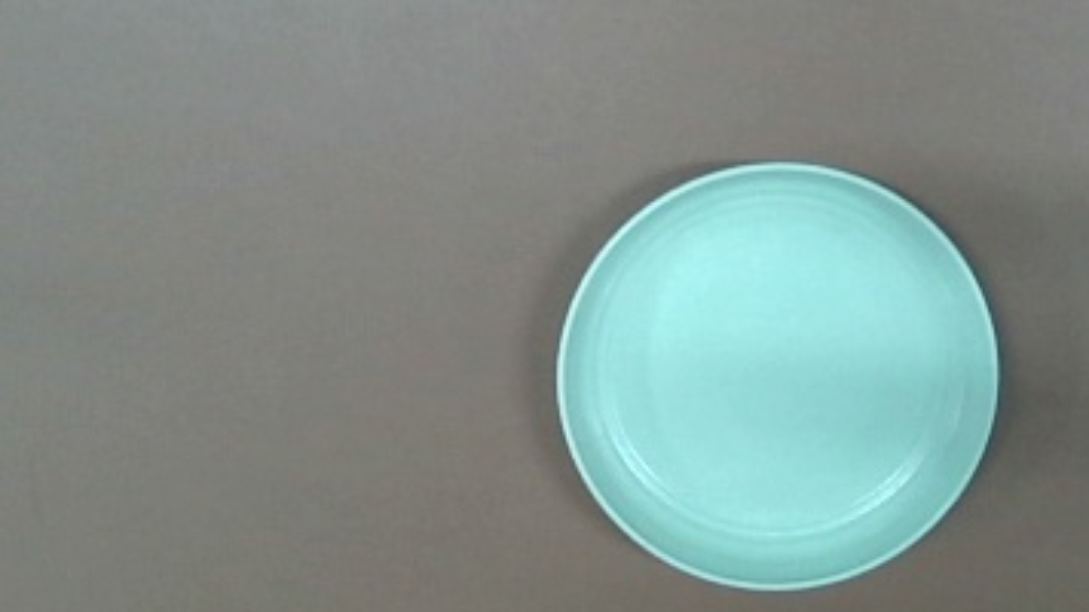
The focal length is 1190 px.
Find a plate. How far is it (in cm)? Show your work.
Location: (778, 359)
Endpoints: (624, 530), (931, 222)
Apparent size = √((931 − 624)² + (530 − 222)²) = 435 px
Physical size ≈ 20.1 cm
Distance = focal length × physical size ÷ apparent size = 1190 × 20.1 ÷ 435 = 55.0 cm
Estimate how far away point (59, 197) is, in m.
0.550
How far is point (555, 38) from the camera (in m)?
0.540
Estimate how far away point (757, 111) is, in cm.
54.5
